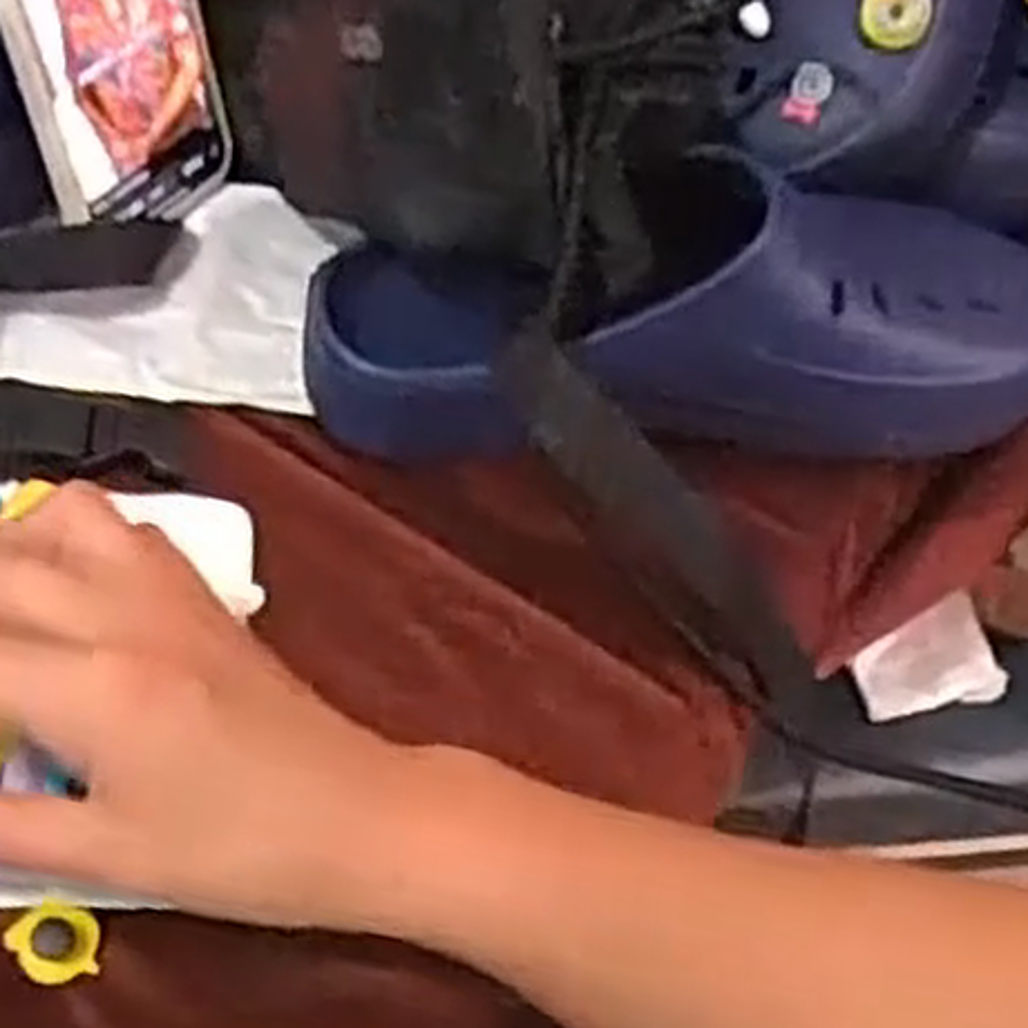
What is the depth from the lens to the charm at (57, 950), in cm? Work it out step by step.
Edges: (1, 940), (102, 940)
Physical size across the view ≈ 2.7 cm
Size in the image = 102 − 1 = 101 px
Focal length ≈ 1680 px
Distance from the camera = focal length × physical size / size in the image = 1680 × 2.7 / 101 = 44.9 cm
